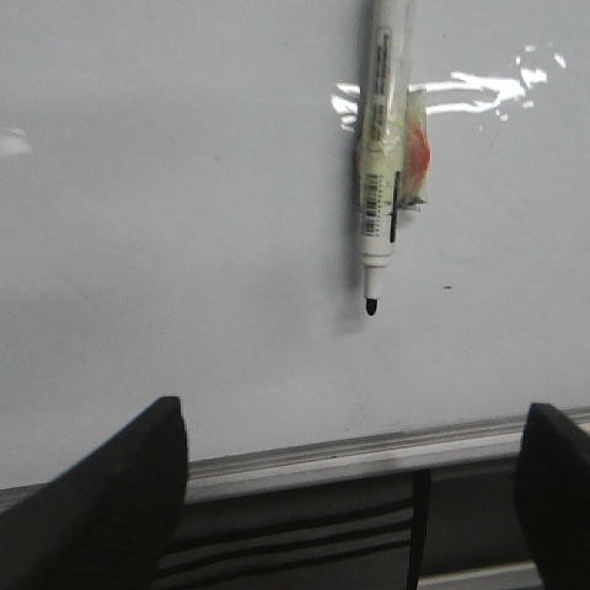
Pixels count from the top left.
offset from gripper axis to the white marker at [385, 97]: 1.3 cm right, then 5.3 cm up.
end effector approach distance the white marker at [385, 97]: 13.3 cm.
